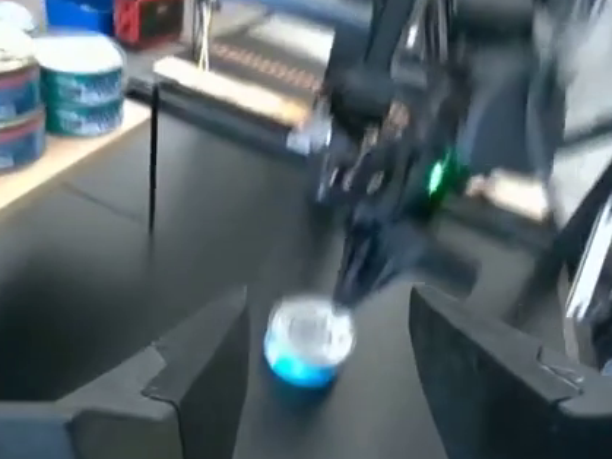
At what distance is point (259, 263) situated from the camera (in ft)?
1.818

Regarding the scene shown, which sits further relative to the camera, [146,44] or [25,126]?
[146,44]

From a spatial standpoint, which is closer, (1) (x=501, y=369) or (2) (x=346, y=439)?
(1) (x=501, y=369)

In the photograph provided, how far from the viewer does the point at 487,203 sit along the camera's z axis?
2.462ft

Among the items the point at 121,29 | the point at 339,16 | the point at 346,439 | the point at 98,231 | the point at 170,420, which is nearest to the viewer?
the point at 170,420

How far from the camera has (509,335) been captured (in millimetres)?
80

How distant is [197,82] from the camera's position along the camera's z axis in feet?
2.798

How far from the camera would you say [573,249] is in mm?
699

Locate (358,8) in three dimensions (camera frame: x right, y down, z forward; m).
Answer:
(0.103, -0.439, 0.932)

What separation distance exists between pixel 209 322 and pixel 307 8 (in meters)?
0.963

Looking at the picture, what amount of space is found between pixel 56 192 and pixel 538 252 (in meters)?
0.674

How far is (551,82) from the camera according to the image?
0.291 m

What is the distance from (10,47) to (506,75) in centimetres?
35.0

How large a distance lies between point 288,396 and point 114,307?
0.629ft

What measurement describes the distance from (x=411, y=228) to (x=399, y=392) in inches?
7.85

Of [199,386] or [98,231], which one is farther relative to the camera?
[98,231]

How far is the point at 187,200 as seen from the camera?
611 millimetres

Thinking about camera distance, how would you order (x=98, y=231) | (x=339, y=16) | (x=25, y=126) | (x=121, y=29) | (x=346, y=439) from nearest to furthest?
(x=25, y=126), (x=346, y=439), (x=98, y=231), (x=339, y=16), (x=121, y=29)

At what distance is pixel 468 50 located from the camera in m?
0.331

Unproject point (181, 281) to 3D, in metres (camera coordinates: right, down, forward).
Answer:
(-0.135, 0.056, 0.508)

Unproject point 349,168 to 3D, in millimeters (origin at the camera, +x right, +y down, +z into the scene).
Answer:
(32, -45, 348)

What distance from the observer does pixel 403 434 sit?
1.425ft
